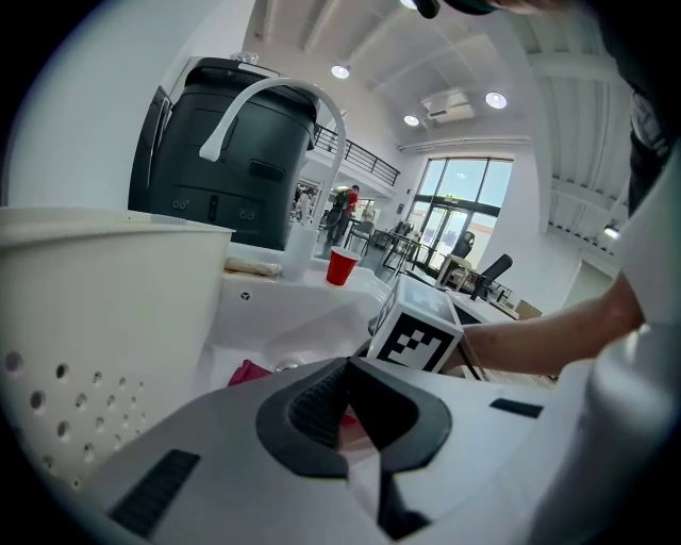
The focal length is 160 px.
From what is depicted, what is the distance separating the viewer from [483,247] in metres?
3.562

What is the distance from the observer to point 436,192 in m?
4.789

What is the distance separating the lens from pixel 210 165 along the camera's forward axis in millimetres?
353

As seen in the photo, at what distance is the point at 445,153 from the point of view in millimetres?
4124

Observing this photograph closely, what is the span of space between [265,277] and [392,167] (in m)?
7.000

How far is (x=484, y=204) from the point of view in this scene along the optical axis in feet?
11.324

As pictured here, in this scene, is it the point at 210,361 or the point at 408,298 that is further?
the point at 210,361

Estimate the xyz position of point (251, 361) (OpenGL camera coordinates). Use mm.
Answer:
(-178, -169, -267)

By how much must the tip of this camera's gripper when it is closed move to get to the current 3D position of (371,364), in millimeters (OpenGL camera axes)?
(10, -4, 16)

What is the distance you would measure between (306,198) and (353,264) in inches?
7.22

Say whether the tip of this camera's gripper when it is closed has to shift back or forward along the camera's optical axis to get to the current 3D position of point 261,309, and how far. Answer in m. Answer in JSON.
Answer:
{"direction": "forward", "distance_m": 0.181}

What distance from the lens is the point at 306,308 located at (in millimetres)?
336

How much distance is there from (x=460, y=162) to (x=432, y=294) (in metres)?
6.621

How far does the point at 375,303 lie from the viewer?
0.384m

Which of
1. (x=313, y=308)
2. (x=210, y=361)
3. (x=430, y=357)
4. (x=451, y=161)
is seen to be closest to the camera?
(x=430, y=357)

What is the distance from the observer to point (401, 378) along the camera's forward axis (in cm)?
6.9

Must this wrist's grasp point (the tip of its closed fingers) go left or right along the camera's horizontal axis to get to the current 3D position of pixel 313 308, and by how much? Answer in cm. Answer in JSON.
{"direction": "left", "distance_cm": 7.2}

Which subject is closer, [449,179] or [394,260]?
[394,260]

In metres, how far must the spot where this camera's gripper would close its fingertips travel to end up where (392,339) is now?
0.035

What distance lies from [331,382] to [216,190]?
603 mm

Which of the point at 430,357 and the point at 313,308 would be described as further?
the point at 313,308

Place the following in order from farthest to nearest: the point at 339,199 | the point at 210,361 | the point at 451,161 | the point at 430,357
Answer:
the point at 451,161
the point at 339,199
the point at 210,361
the point at 430,357

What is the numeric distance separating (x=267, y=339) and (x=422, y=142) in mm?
7144

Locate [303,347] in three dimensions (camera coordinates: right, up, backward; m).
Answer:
(-0.090, -0.168, -0.347)

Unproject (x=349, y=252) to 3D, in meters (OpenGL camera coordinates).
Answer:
(0.016, 0.056, -0.399)

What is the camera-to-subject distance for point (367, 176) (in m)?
5.432

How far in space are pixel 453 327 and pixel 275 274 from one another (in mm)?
299
